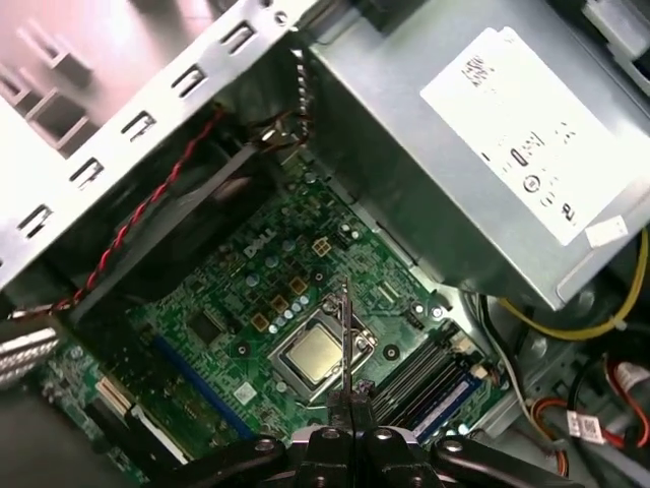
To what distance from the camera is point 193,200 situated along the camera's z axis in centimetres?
14.3

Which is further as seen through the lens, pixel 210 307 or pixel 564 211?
pixel 210 307

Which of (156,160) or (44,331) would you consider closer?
(156,160)

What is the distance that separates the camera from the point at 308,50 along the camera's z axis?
0.149 metres

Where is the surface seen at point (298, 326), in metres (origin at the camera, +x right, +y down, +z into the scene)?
(-0.018, 0.054, 0.281)

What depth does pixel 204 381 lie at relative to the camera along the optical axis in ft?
0.925

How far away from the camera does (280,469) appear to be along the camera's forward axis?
101mm

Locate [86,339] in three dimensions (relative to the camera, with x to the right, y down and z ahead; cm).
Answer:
(-12.9, 4.9, 21.7)

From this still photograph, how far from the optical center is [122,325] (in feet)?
0.835

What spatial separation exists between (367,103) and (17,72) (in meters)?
0.285

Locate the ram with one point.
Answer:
(345, 341)

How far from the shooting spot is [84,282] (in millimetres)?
144

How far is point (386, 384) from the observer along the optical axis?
0.941 ft

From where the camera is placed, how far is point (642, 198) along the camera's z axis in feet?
0.490

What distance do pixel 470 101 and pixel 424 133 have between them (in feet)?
0.070

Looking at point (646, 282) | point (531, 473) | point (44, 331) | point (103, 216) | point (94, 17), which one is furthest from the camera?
point (94, 17)

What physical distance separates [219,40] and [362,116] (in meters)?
0.058

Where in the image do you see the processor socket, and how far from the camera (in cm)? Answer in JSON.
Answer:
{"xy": [316, 356], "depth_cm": 28.1}

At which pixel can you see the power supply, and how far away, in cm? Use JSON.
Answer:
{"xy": [488, 153], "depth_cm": 14.8}

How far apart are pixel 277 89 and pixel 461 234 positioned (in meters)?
0.113
